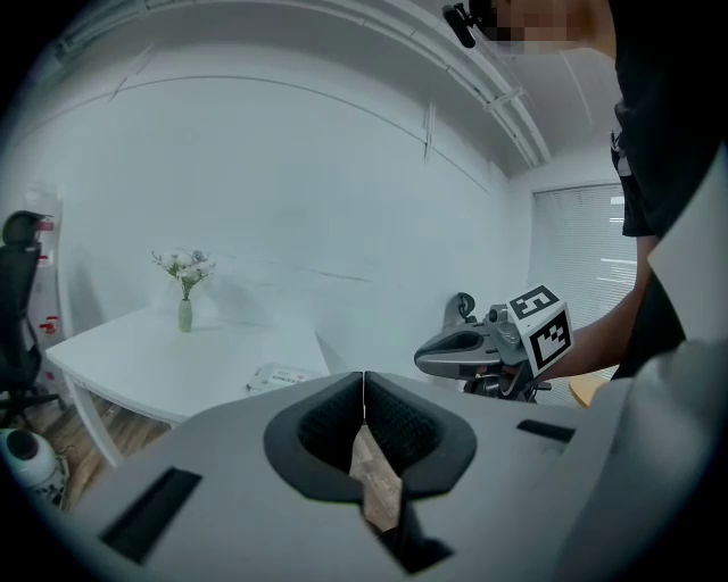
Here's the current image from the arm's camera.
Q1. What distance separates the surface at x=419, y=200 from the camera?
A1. 1212 millimetres

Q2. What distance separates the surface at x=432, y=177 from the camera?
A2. 1252 millimetres

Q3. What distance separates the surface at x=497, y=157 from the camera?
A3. 1734 millimetres

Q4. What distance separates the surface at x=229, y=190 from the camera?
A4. 706 millimetres

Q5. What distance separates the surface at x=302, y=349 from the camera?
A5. 740 millimetres

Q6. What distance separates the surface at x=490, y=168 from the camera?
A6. 1649 millimetres

